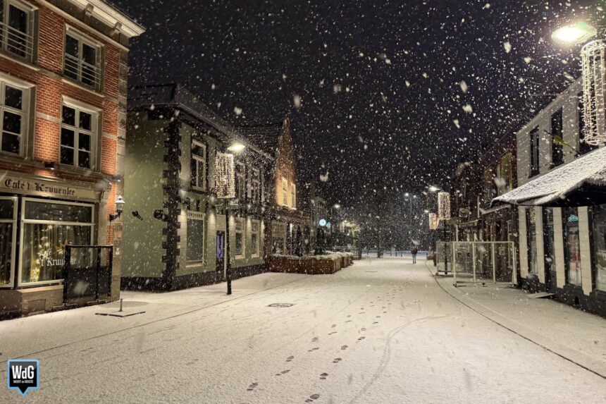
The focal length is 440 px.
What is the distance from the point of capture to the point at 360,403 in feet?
16.4

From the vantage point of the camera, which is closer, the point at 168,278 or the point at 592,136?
the point at 592,136

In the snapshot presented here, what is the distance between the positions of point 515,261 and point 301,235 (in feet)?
72.9

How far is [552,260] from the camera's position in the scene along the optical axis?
15.8 meters

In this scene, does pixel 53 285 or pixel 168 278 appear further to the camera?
pixel 168 278

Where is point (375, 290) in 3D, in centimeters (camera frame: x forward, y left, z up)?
(1797, -297, -362)

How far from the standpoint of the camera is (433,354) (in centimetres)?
729

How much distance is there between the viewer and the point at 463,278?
2477 cm

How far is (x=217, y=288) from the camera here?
63.2ft

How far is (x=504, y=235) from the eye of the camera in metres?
22.4

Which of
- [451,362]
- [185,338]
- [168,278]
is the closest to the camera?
[451,362]

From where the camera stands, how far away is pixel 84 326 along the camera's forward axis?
1017cm

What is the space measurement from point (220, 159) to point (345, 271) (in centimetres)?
1452

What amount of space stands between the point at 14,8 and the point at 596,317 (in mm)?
17753

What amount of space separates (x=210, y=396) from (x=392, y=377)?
2469mm

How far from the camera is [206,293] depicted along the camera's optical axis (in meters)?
17.0

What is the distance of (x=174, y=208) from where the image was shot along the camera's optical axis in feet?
60.4

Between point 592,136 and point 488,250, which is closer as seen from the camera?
point 592,136

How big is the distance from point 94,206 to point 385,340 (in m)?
10.6

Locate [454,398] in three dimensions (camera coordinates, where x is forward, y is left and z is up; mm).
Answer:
(5223, -1816, -2343)

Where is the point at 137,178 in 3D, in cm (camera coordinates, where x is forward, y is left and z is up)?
(1898, 722, 104)

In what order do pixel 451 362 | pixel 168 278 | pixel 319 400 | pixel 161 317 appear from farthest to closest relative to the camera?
1. pixel 168 278
2. pixel 161 317
3. pixel 451 362
4. pixel 319 400

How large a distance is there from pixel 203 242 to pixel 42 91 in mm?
10292
